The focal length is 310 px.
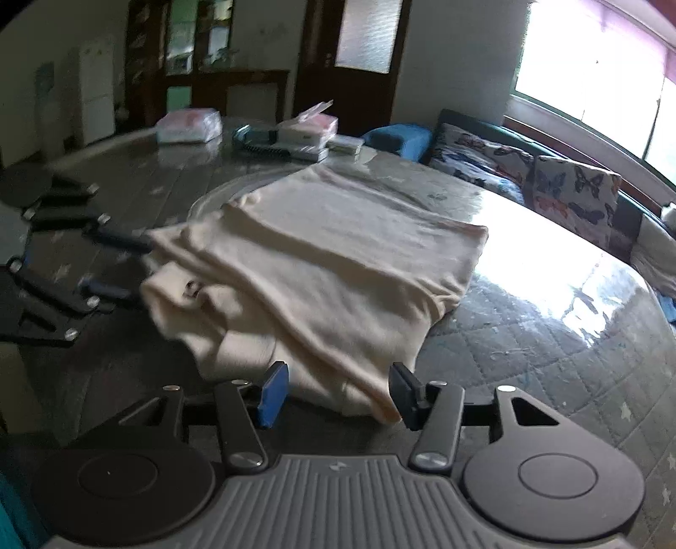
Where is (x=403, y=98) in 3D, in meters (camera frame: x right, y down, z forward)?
(0.464, -1.366, 1.874)

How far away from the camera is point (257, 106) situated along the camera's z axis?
7.514ft

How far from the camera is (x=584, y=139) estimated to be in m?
1.735

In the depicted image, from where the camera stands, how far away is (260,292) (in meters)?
0.223

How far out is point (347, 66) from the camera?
2.170 m

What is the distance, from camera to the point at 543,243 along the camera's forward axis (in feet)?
1.406

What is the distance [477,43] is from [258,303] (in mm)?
2261

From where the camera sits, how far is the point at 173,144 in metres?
0.548

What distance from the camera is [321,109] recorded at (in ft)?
1.823

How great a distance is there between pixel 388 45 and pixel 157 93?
294.1 cm

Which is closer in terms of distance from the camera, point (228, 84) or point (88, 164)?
point (88, 164)

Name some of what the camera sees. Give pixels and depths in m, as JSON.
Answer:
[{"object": "cream garment", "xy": [330, 270], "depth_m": 0.272}, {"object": "quilted desk", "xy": [528, 351], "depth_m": 0.241}]

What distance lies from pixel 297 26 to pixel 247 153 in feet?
7.621

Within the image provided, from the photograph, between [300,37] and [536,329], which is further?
[300,37]

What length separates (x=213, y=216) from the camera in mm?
308

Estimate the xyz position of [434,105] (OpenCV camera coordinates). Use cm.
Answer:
(66.2, -127.6, 180.4)

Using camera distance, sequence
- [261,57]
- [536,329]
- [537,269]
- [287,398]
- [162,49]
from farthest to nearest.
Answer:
[162,49], [261,57], [537,269], [536,329], [287,398]

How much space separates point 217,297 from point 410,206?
304 millimetres
